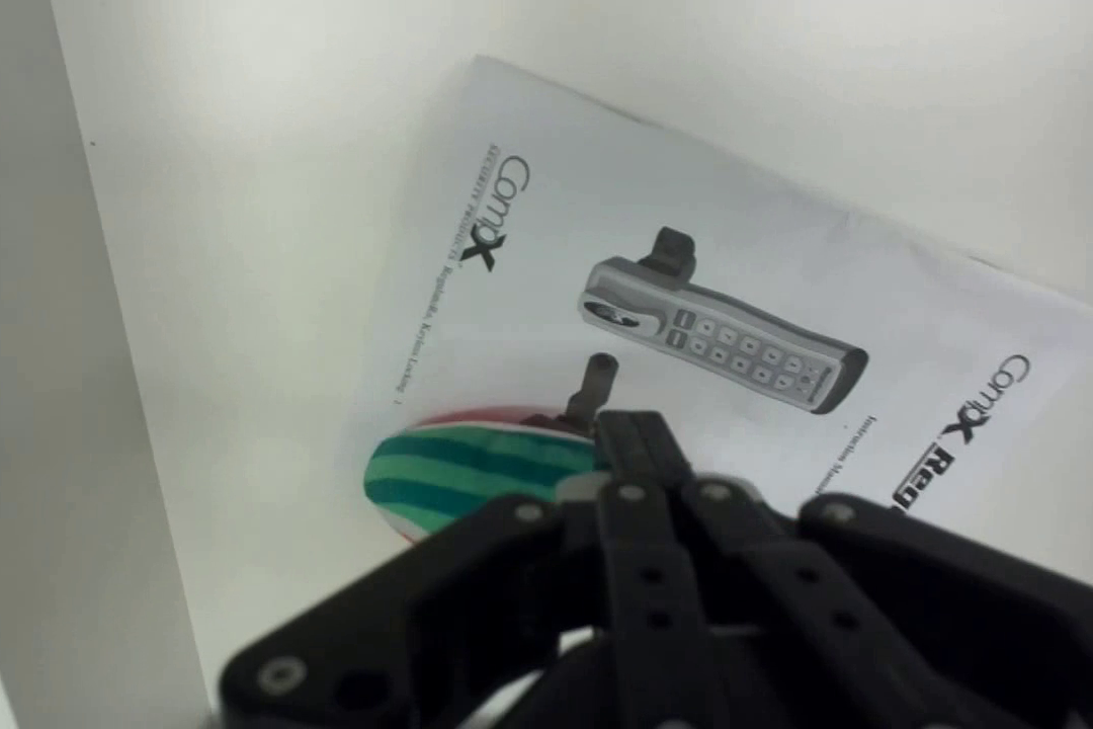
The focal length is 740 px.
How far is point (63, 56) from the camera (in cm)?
23.3
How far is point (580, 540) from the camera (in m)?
0.123
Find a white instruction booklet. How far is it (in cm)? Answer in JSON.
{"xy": [848, 360], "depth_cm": 24.7}
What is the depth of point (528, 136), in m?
0.227
